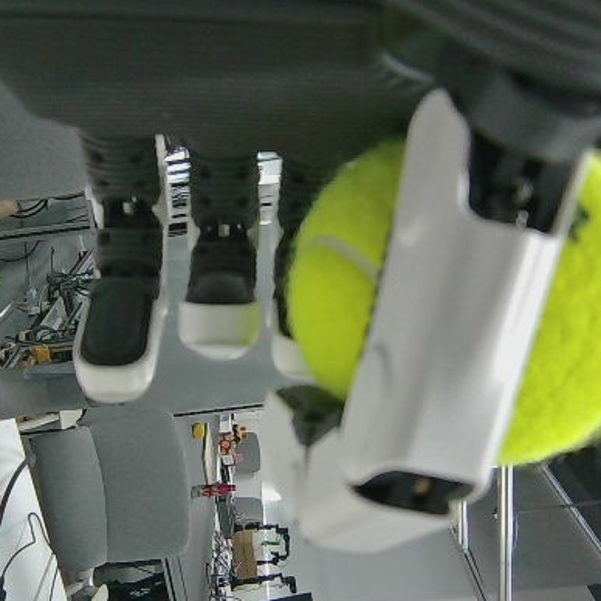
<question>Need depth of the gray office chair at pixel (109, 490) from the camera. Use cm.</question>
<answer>Its depth is about 203.2 centimetres.</answer>
